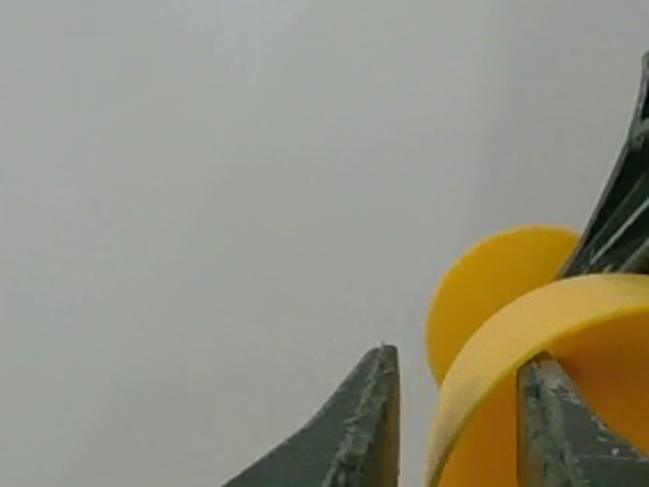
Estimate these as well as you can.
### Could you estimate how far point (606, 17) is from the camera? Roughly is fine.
Around 682 millimeters.

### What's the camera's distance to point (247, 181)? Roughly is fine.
Around 646 millimeters.

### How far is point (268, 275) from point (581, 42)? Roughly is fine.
Around 301 millimeters.

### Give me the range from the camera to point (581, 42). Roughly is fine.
Around 678 millimeters.

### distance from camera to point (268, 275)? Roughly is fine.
Around 637 millimeters.

